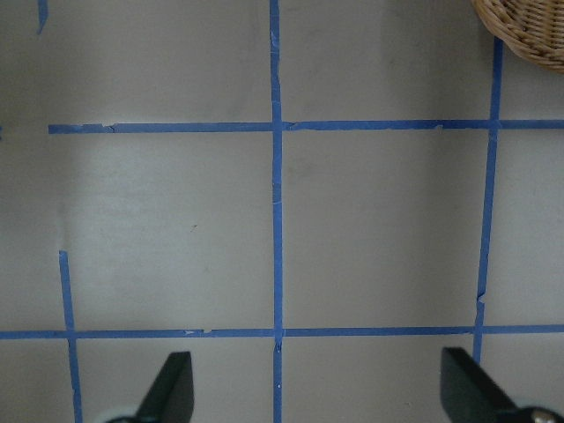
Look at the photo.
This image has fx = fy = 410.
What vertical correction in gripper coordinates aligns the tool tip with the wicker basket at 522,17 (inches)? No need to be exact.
up by 9
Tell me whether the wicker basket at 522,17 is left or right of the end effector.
right
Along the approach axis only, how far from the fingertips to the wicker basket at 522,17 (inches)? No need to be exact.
11
